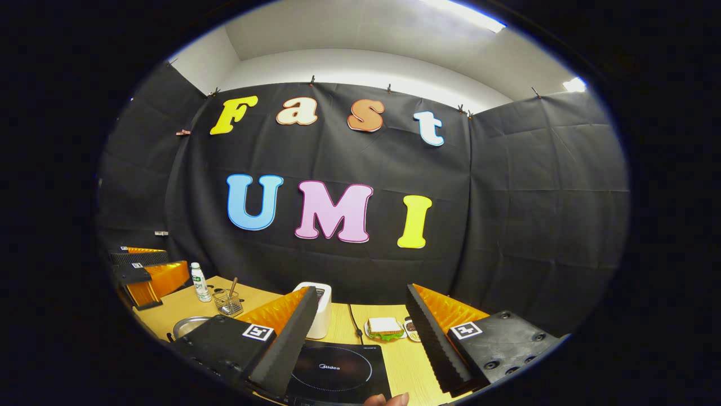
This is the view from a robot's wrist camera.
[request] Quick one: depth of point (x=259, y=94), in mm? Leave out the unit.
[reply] 827
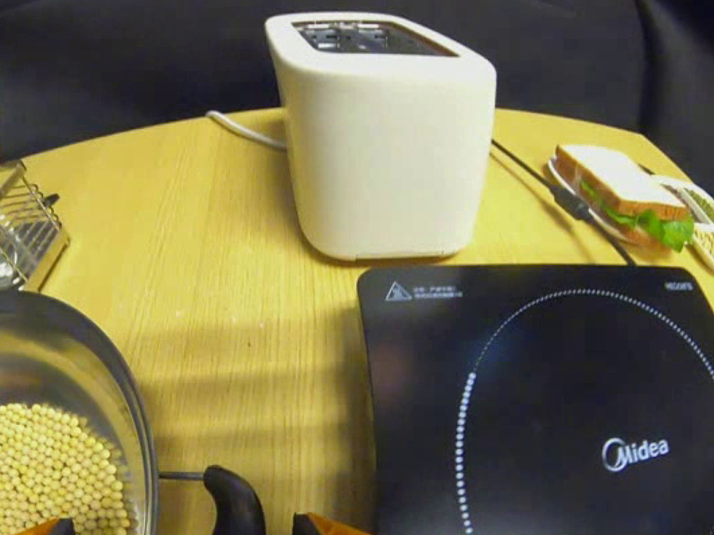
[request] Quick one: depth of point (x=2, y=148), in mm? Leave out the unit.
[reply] 504
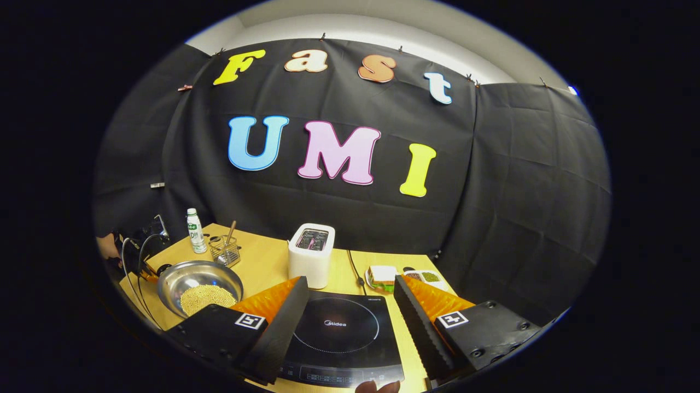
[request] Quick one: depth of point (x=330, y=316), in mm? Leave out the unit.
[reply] 341
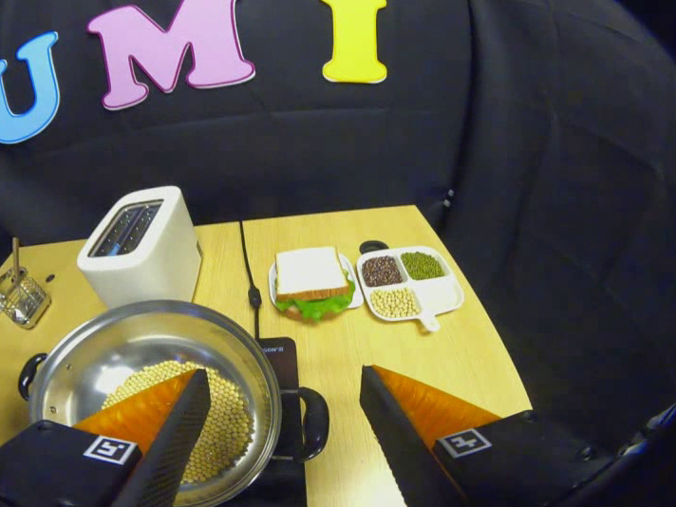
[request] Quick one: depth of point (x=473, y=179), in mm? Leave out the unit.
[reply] 902
